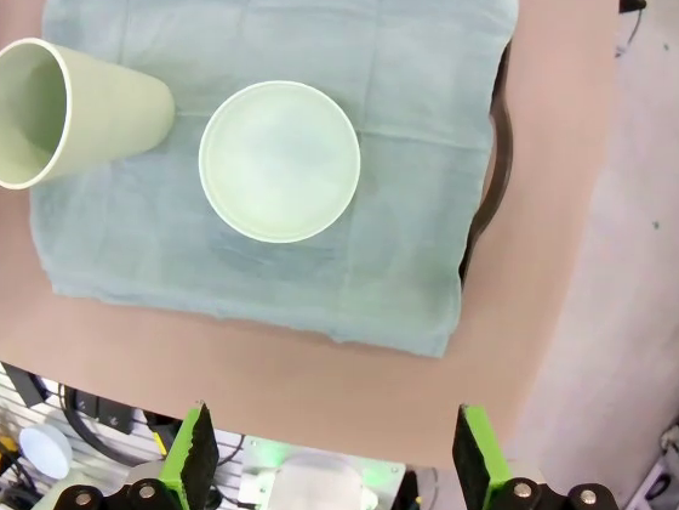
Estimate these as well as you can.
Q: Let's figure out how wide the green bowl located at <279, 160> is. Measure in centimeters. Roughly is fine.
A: About 12 cm
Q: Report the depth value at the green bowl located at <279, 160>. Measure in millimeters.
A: About 331 mm
